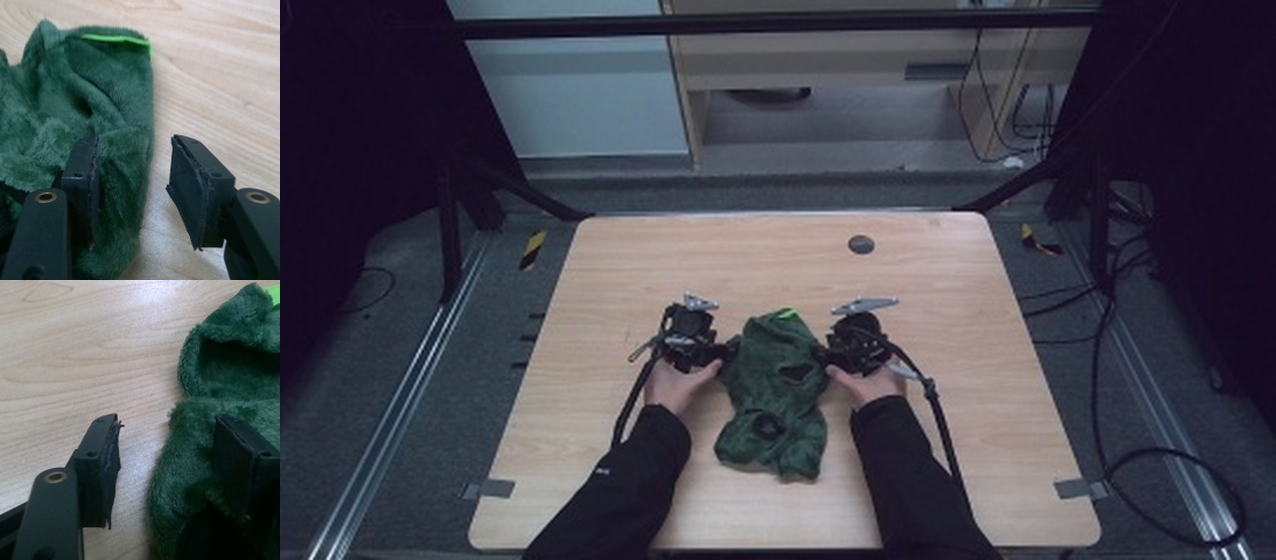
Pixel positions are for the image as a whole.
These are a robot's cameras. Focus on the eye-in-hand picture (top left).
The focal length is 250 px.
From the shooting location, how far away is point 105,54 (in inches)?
5.52

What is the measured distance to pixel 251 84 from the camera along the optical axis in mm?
155

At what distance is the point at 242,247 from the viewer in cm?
6.5

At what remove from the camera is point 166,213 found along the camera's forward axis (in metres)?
0.123

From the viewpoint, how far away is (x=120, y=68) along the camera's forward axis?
0.451 feet

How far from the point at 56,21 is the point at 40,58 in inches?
2.10

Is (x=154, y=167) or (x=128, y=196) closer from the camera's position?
(x=128, y=196)

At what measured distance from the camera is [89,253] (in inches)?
2.99

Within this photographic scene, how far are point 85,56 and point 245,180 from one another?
10.4cm

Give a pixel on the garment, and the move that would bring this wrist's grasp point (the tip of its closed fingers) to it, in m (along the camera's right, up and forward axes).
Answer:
[19, 127], offset (-0.063, 0.013, 0.019)

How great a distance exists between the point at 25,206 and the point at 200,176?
0.165 ft

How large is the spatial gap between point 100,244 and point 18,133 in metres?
0.083

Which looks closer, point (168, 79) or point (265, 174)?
point (265, 174)

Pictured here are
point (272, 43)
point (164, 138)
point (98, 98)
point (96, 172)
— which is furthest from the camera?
point (272, 43)

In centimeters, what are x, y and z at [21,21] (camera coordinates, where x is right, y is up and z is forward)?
(-10.1, 10.1, 20.6)

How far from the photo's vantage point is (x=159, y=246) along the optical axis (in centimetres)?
11.6

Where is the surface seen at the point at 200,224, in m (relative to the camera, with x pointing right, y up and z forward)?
(0.018, -0.025, 0.078)

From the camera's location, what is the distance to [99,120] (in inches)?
4.55
